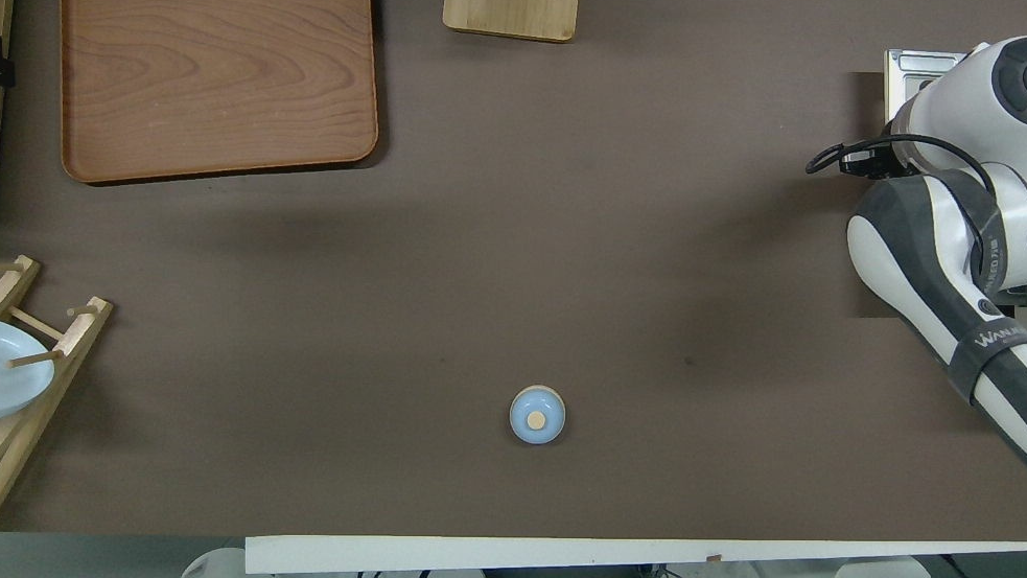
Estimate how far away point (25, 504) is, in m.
0.816
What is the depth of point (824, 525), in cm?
81.9
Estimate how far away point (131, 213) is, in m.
0.844
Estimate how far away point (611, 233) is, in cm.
85.0
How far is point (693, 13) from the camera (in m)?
0.879
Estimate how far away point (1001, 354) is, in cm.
43.5
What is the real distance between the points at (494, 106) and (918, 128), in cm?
46.7
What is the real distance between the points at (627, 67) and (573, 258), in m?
0.242
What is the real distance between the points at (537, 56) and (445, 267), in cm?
27.6
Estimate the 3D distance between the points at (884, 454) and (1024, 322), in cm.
21.5
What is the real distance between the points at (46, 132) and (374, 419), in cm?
52.2
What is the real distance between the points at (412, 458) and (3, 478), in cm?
46.1
